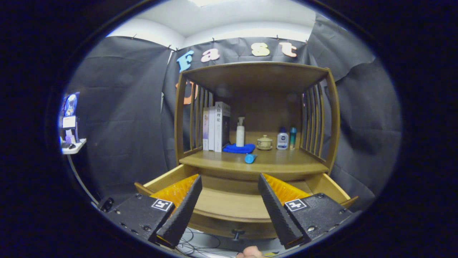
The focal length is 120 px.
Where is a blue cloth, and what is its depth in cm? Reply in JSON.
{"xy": [231, 149], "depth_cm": 54.5}
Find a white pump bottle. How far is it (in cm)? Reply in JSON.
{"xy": [240, 128], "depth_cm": 62.9}
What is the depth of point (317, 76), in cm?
30.5
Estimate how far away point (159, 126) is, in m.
0.975
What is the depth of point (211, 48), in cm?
101.3
